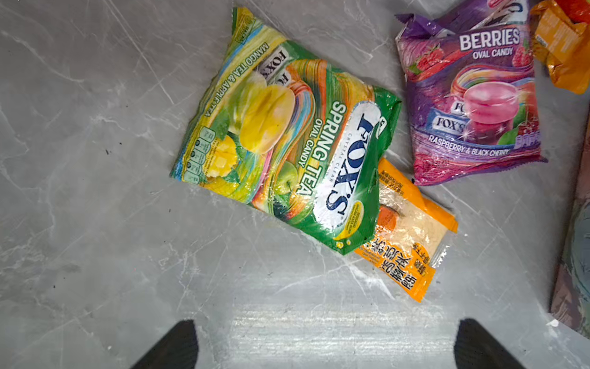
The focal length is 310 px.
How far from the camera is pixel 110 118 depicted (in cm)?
25.7

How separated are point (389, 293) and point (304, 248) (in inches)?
3.42

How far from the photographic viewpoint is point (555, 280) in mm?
291

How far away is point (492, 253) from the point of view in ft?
0.933

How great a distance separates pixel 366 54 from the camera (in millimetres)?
264

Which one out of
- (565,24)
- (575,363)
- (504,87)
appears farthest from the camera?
(575,363)

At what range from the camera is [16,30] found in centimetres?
24.8

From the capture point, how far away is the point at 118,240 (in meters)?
0.265

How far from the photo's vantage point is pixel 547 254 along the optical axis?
28.8 centimetres

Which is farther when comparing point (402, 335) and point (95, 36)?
point (402, 335)

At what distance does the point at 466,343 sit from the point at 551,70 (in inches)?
11.49

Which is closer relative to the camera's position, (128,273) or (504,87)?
(504,87)

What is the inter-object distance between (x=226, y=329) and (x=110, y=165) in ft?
0.502

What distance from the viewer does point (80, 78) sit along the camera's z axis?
25.3cm

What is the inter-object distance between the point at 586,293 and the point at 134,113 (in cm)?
40.4

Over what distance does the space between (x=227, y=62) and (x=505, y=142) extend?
234 mm

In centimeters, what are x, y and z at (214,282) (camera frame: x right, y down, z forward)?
(-6.3, 7.3, 27.1)

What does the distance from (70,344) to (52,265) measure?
58 mm

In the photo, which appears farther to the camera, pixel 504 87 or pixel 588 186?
pixel 588 186

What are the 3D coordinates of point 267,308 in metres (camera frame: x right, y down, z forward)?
(-0.022, 0.095, 0.275)

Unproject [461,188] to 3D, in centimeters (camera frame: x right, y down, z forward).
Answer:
(15.6, 0.3, 27.8)

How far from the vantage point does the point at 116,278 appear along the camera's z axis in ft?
0.876

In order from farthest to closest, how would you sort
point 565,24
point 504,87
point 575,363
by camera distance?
point 575,363, point 565,24, point 504,87
